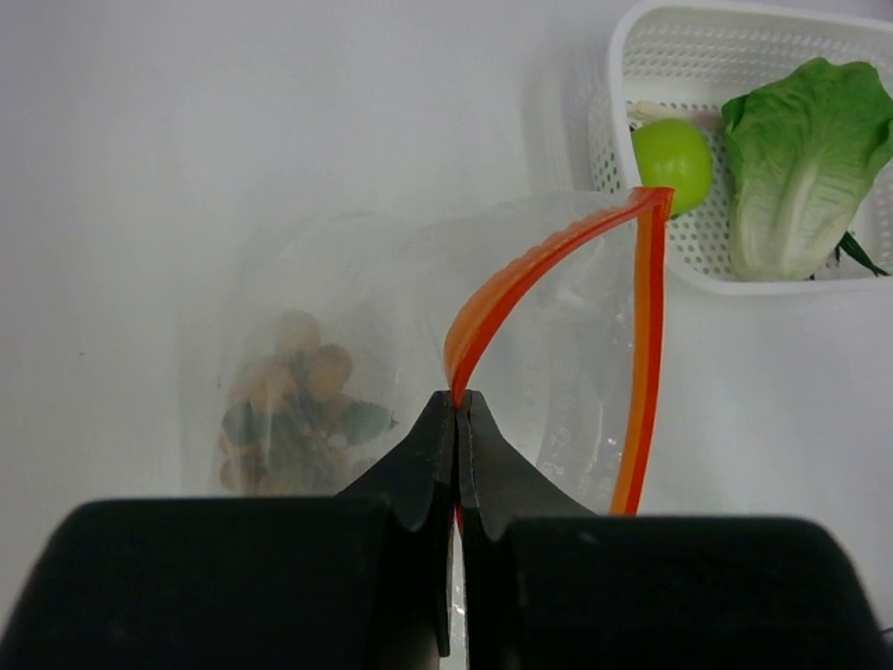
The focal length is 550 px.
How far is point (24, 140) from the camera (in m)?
0.36
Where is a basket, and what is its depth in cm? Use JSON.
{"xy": [692, 56], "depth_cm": 47.5}
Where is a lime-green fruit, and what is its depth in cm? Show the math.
Location: (674, 159)
Endpoints: (664, 121), (687, 211)
Apparent size = √((687 − 664)² + (211 − 121)²) = 93 px
Real size ≈ 7.2 cm
Depth = focal length × real size / apparent size = 550 × 7.2 / 93 = 42.6 cm
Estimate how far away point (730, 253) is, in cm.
47.4
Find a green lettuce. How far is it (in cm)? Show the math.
Location: (807, 136)
Endpoints: (804, 65), (816, 270)
Apparent size = √((816 − 804)² + (270 − 65)²) = 205 px
Real size ≈ 16.7 cm
Depth = focal length × real size / apparent size = 550 × 16.7 / 205 = 44.8 cm
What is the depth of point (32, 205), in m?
0.35
